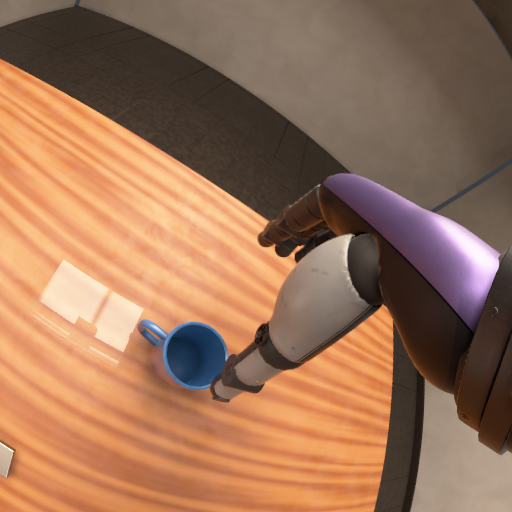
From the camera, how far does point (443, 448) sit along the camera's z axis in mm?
1621

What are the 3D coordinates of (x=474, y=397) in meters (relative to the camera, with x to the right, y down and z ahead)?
(0.074, 0.048, 0.056)

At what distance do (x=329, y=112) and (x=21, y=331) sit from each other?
354.3cm

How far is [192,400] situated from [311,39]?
11.119ft

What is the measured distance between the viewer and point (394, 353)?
2.267m

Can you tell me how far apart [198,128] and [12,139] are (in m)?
1.933

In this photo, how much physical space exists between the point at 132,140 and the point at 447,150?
387.8cm

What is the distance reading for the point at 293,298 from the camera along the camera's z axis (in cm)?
14.0

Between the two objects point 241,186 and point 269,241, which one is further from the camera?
point 241,186

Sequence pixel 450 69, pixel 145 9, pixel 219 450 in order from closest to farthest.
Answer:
pixel 219 450 → pixel 450 69 → pixel 145 9

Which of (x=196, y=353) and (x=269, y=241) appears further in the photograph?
(x=196, y=353)

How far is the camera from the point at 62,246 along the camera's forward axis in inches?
12.74

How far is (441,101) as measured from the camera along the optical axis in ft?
7.439

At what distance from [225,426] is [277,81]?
3.457 m

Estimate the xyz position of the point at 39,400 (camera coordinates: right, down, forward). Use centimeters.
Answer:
(-28.3, 18.9, 21.8)

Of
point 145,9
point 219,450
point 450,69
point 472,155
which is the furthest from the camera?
point 472,155

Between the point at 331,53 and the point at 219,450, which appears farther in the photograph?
the point at 331,53

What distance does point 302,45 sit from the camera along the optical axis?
2.314 m

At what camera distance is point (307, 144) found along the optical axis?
3.091 metres

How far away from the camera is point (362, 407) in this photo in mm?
522

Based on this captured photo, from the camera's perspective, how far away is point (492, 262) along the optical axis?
6.8cm

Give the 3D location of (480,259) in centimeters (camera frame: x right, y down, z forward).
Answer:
(8.2, 0.1, 7.1)

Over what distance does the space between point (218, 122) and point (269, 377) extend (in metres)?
2.489
